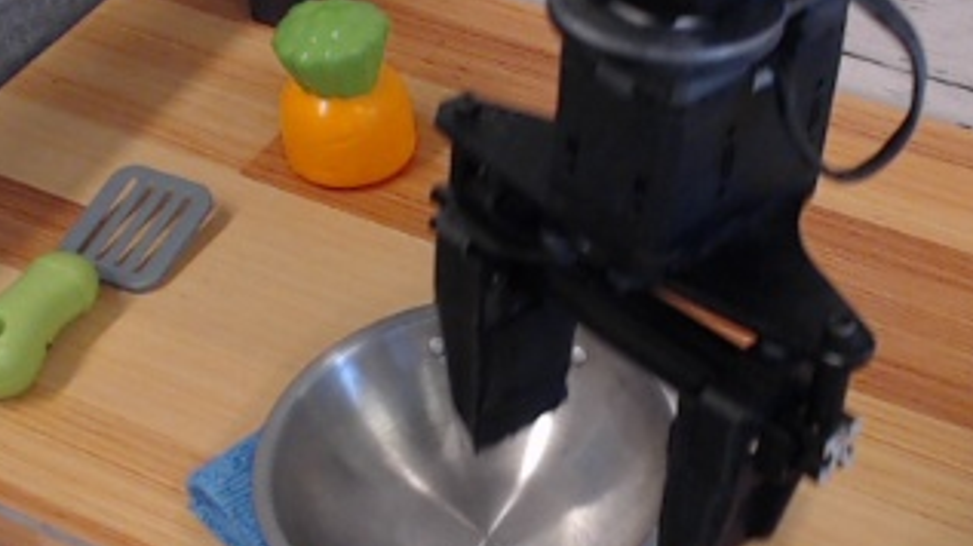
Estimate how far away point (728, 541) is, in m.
0.338
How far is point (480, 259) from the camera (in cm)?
35.3
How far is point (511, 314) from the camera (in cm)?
37.5
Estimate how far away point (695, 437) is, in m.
0.329
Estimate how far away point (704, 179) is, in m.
0.319
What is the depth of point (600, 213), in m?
0.327
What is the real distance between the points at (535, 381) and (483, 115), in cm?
5.9
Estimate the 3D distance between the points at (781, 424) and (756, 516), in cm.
3.8
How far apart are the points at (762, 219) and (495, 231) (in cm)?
5.4
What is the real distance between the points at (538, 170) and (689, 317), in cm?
3.9
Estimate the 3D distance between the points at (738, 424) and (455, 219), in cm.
7.5
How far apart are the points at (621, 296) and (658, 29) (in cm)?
6.5
